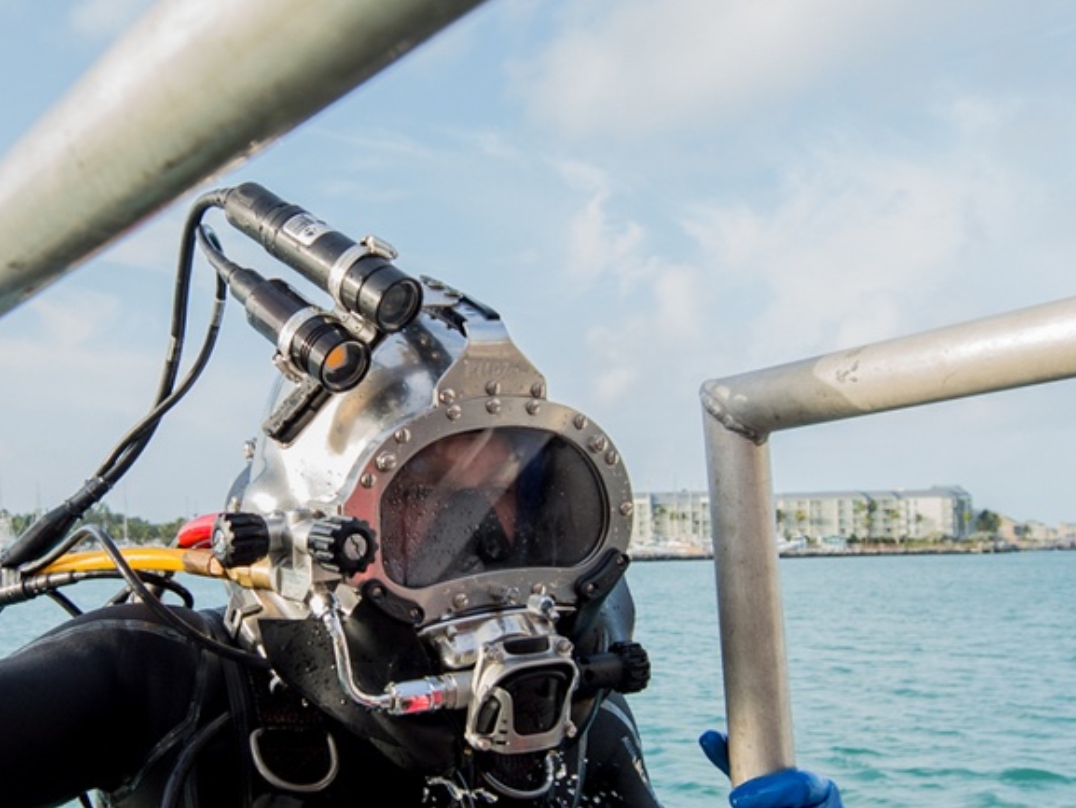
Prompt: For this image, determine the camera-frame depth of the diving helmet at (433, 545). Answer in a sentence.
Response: The diving helmet at (433, 545) is at a depth of 136.6 centimetres.

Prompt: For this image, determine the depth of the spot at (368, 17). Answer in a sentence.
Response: The spot at (368, 17) is at a depth of 63.5 centimetres.

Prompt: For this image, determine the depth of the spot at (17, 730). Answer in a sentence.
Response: The spot at (17, 730) is at a depth of 136.7 centimetres.

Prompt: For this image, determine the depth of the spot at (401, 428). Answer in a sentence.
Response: The spot at (401, 428) is at a depth of 132.7 centimetres.

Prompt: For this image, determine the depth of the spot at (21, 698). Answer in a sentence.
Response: The spot at (21, 698) is at a depth of 137.9 centimetres.

